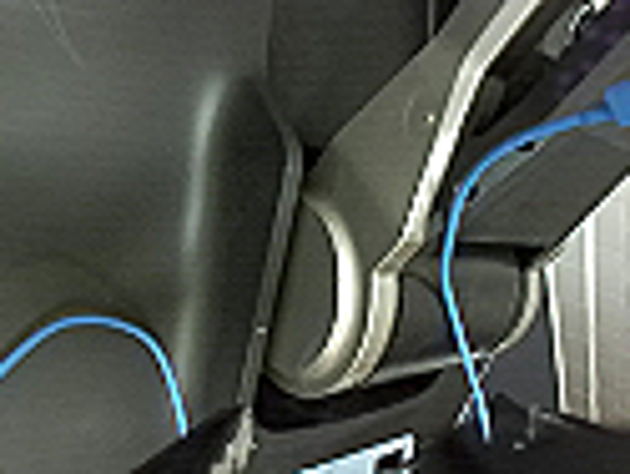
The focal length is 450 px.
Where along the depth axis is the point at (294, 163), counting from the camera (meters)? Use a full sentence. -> By my estimate, the point at (294, 163) is 0.235 metres from the camera.
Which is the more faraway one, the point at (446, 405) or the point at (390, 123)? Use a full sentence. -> For the point at (446, 405) versus the point at (390, 123), the deeper object is the point at (446, 405).
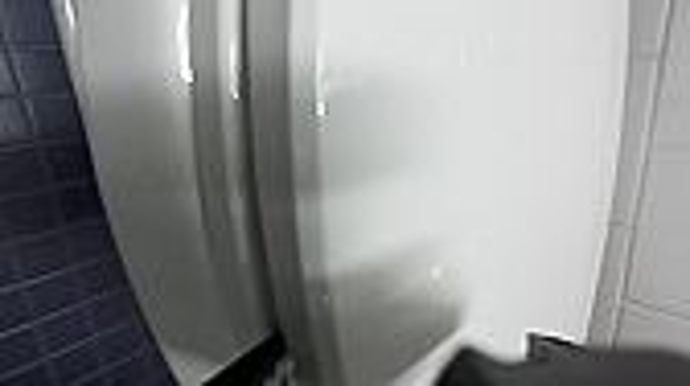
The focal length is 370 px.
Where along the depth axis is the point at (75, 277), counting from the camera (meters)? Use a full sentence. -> By my estimate, the point at (75, 277) is 0.478 metres from the camera.
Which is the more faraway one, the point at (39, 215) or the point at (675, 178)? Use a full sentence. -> For the point at (39, 215) versus the point at (675, 178), the deeper object is the point at (39, 215).
